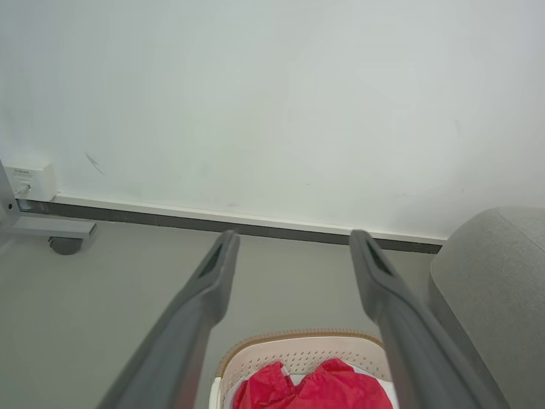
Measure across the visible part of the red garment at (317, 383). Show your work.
True size ≈ 20.9 cm
Opposite edges: (242, 383), (378, 383)
Size in the image = 378 - 242 = 136 px
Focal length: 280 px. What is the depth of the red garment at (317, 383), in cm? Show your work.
Depth = focal length * true size / size in the image = 280 * 20.9 / 136 = 43.0 cm
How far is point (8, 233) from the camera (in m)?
0.594
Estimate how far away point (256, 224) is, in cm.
81.8
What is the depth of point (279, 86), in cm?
61.6
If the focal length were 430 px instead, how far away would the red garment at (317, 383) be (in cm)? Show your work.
Depth = focal length * true size / size in the image = 430 * 20.9 / 136 = 66.1 cm
